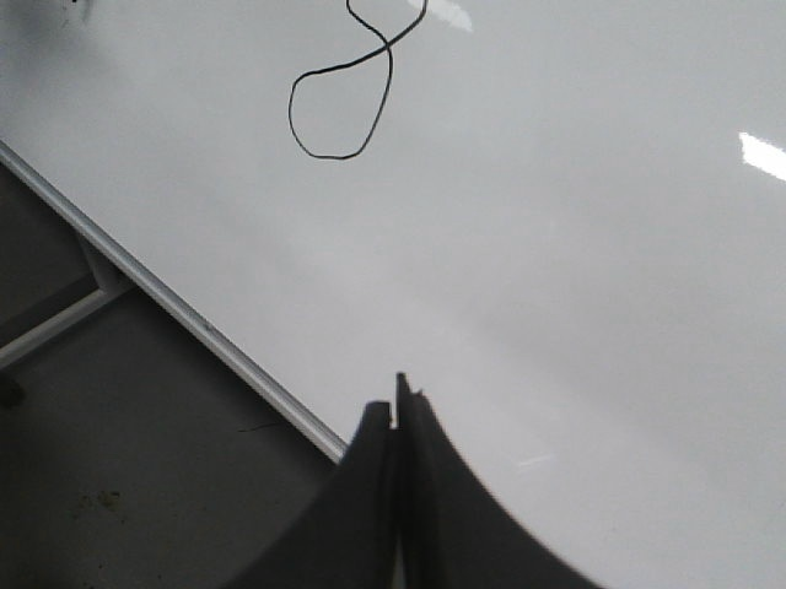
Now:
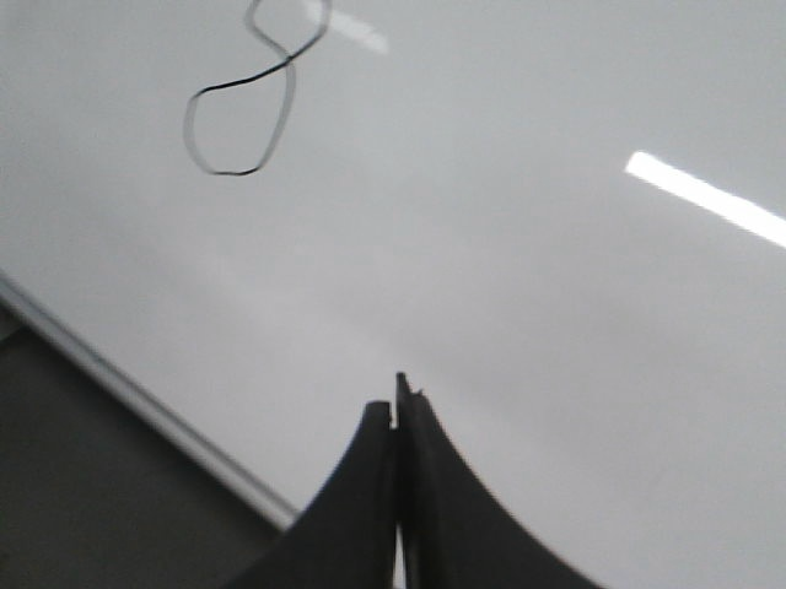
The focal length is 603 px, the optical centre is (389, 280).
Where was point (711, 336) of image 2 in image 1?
out of view
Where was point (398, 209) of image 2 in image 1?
[495, 192]
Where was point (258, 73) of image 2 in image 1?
[357, 58]
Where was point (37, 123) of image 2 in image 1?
[151, 109]
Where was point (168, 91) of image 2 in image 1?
[272, 78]
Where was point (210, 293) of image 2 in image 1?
[310, 272]
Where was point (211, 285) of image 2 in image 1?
[311, 264]
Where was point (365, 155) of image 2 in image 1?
[462, 138]
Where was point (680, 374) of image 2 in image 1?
out of view
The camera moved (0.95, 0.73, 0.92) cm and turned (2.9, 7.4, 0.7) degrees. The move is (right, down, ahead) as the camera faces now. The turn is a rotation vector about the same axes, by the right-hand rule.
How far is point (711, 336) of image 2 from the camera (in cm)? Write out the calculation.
Same point in image 1: out of view, so can't triangulate
Depth by eye ≈ 28.6 cm
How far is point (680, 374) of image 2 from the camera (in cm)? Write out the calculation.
Same point in image 1: out of view, so can't triangulate
Depth by eye ≈ 29.3 cm
